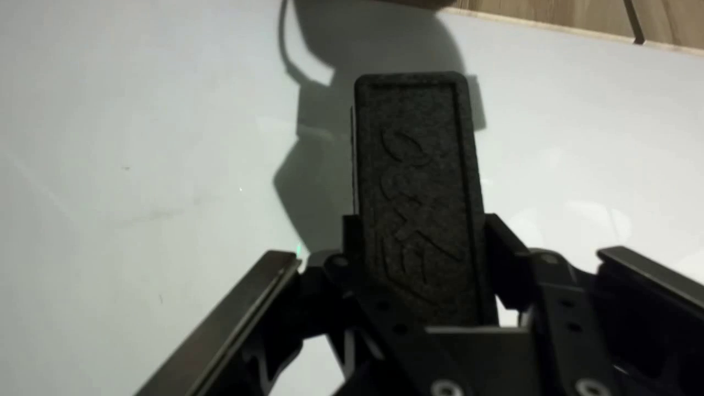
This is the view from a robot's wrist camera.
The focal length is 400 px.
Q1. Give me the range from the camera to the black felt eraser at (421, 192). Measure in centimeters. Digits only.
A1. 15.4

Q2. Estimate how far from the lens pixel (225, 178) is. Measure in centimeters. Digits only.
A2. 30.6

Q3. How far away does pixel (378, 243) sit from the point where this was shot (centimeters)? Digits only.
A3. 14.7

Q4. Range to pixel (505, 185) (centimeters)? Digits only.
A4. 33.8

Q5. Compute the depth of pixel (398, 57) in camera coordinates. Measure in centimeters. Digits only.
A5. 41.0

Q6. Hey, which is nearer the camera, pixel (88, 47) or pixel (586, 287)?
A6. pixel (586, 287)

